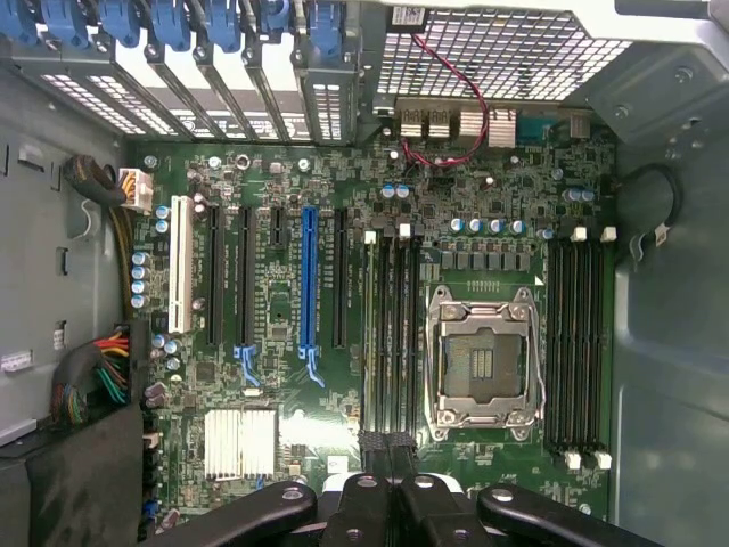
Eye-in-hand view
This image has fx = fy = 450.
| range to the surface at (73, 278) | 24.3 centimeters. |
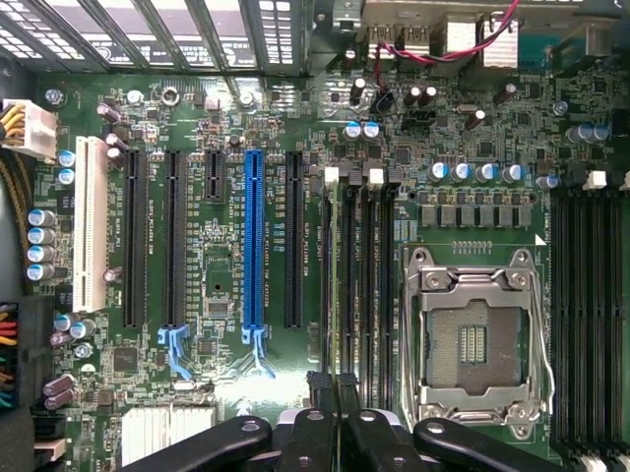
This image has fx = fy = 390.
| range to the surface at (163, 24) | 16.1 centimeters. |
